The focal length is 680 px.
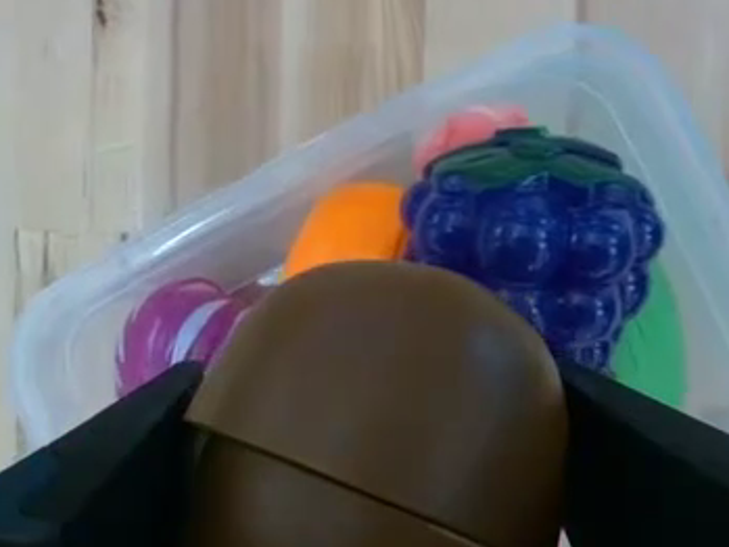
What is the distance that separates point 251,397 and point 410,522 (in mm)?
22

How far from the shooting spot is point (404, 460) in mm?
74

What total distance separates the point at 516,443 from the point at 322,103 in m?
0.15

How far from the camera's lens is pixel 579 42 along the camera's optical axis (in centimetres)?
20.7

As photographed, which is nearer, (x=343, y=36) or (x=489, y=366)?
(x=489, y=366)

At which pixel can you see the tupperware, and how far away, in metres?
[713, 284], 0.211 metres

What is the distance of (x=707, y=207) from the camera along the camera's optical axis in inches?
8.24

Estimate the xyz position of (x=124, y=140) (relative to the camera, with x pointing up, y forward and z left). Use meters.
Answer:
(0.043, 0.211, 0.077)

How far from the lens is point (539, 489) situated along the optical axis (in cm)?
8.2

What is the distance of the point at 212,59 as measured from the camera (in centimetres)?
20.9

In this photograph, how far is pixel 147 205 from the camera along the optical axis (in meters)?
0.21

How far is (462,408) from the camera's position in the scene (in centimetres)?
7.8

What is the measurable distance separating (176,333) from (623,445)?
11.0 centimetres

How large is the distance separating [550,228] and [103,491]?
0.08 metres

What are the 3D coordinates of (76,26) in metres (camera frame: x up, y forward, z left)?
(0.080, 0.209, 0.093)

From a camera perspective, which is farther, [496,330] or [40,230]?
[40,230]

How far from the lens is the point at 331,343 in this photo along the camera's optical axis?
79mm
